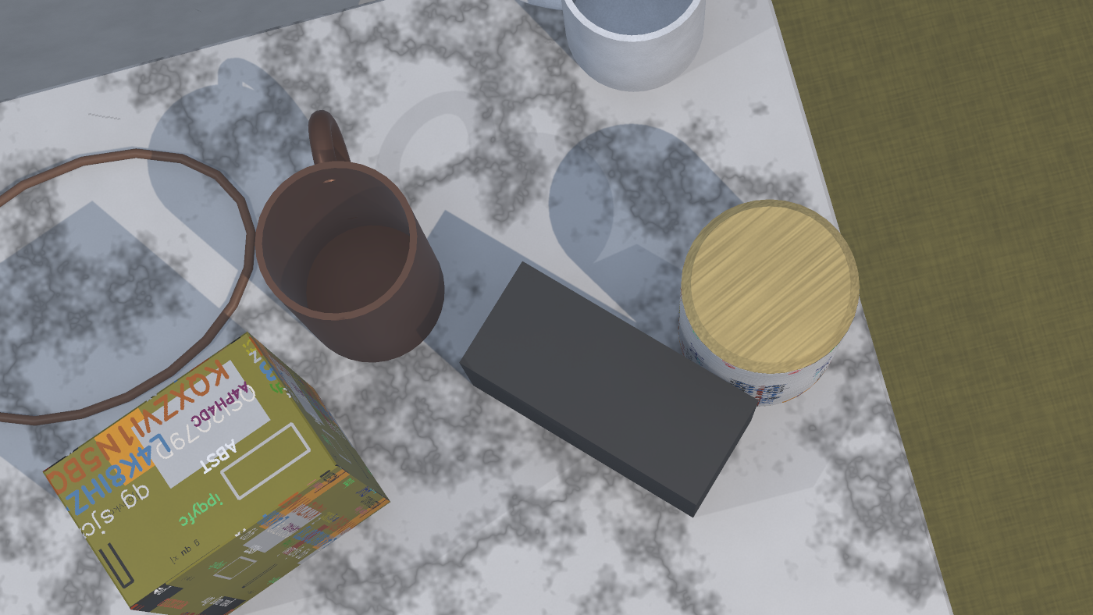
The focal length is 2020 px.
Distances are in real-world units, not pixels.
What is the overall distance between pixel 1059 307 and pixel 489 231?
105.9 cm

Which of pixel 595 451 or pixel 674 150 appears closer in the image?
pixel 595 451

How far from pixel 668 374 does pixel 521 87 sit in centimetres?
17.9

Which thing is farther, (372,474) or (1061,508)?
(1061,508)

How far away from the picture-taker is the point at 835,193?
1.920 m

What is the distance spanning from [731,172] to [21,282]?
1.128 ft

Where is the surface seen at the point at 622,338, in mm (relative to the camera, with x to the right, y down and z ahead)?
(33, 13, 876)

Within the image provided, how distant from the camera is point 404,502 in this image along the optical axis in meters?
0.938

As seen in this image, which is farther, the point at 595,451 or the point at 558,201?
the point at 558,201

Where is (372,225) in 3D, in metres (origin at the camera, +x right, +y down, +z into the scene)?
(-0.083, -0.039, 0.959)

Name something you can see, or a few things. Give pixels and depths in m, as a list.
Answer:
- mug (349, 254): 0.957 m
- can (767, 298): 0.835 m

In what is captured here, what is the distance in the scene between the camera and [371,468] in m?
0.942

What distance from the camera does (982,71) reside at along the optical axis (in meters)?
1.934

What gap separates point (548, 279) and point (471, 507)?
0.123m

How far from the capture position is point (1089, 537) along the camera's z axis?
184.9 cm

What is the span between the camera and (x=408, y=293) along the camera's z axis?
86.2cm

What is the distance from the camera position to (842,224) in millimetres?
1914

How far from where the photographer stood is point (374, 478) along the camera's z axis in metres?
0.935
